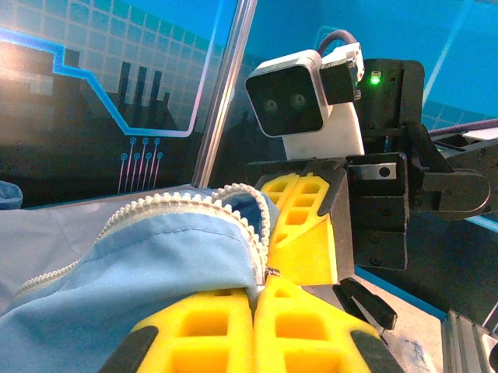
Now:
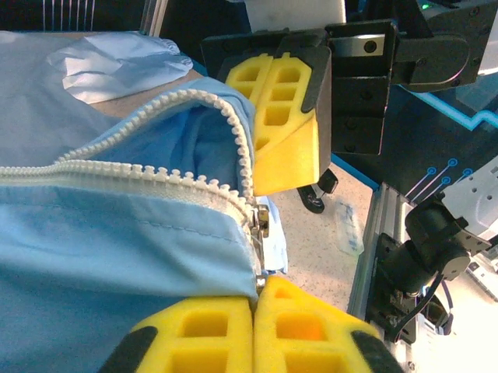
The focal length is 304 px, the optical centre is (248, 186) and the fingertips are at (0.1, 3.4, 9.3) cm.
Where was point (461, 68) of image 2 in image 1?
[485, 198]
